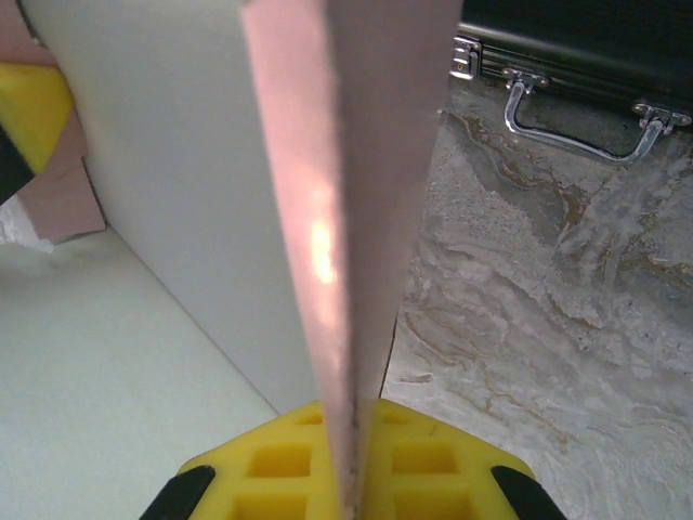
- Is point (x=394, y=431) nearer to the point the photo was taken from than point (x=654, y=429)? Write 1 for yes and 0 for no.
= 1
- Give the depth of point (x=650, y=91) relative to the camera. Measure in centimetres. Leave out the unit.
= 27.6
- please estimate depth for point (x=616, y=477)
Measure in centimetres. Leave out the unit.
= 26.8
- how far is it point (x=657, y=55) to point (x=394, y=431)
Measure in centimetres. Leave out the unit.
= 30.7
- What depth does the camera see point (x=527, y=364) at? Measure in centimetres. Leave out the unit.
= 29.7
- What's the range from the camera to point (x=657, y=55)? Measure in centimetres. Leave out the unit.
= 26.1
